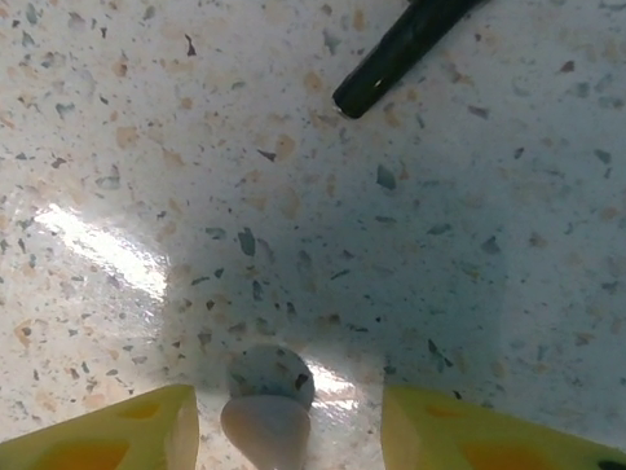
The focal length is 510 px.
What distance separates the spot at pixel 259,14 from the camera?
7.8 centimetres
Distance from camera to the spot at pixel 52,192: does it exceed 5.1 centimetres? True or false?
true
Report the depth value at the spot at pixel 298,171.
8.6 centimetres
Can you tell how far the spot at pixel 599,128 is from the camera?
8.0 centimetres
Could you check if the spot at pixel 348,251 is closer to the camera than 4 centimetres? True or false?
false
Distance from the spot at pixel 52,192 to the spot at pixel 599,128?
9.3 centimetres
